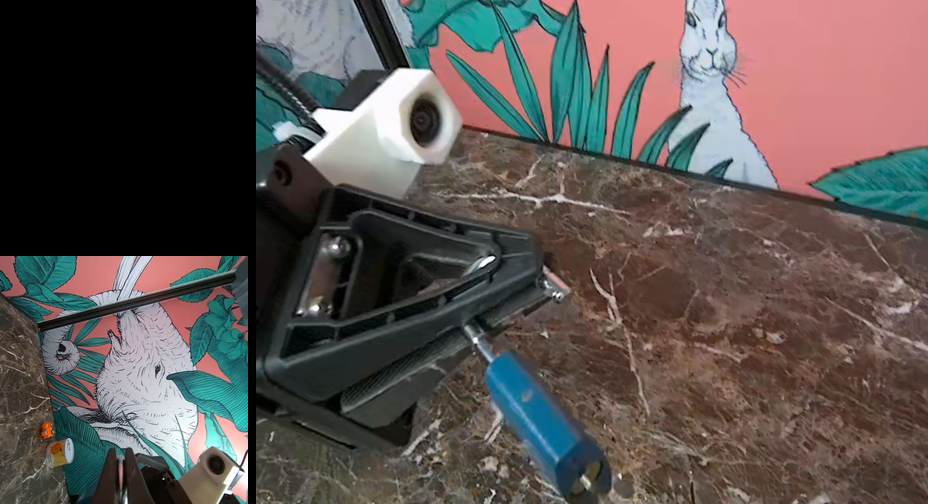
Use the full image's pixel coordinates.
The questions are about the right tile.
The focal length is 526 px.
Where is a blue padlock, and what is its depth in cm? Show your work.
Pixel: (546, 427)
Opposite edges: (488, 366), (603, 497)
Span in the image = √((603 − 488)² + (497 − 366)²) = 174 px
Physical span ≈ 4.3 cm
Depth = focal length × physical span / span in the image = 526 × 4.3 / 174 = 13.0 cm
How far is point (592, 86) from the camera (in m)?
0.69
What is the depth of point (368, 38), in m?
0.83
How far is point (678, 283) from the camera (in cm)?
51.4
